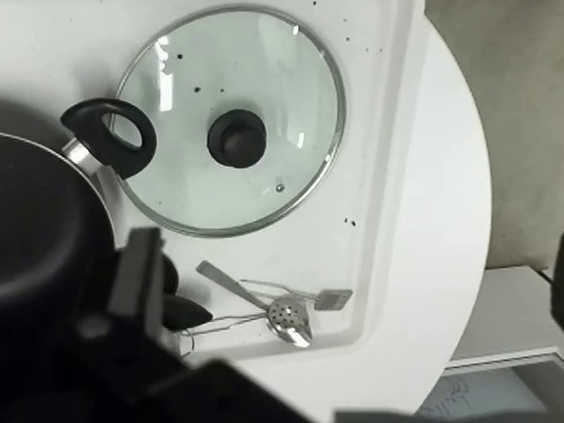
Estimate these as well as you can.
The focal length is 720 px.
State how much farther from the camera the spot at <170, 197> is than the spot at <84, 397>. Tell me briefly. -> It's 64 cm farther away.
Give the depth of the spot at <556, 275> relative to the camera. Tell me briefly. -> Maybe 17 cm.
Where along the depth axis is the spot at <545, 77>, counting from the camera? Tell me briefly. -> Looks like 172 cm.
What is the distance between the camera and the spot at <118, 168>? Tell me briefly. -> Approximately 59 cm.
